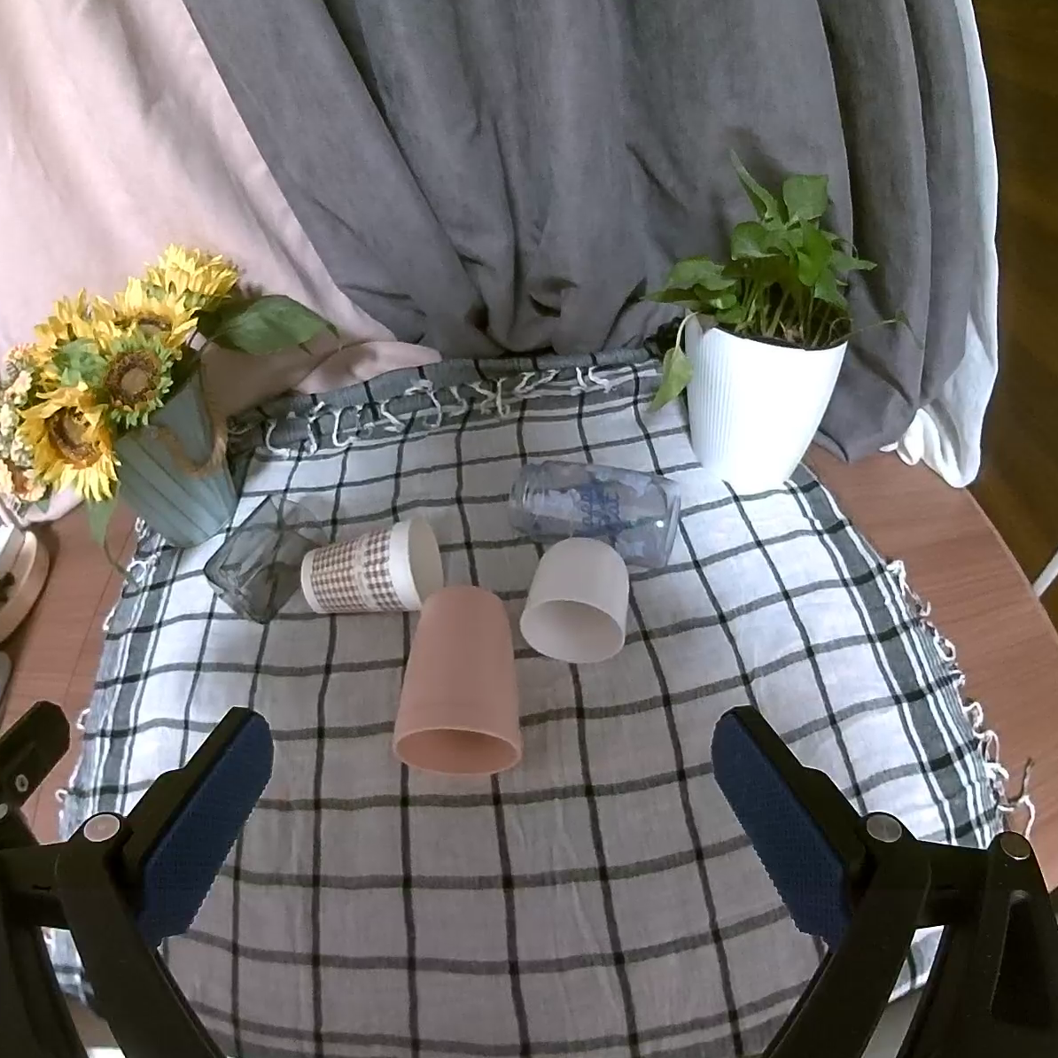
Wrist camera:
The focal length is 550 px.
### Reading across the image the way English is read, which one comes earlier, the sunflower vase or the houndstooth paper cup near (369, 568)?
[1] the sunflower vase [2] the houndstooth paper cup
[1] the sunflower vase

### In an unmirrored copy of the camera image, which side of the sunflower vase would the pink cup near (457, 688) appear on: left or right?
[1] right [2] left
[1] right

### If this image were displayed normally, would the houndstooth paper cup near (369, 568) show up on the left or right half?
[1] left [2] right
[1] left

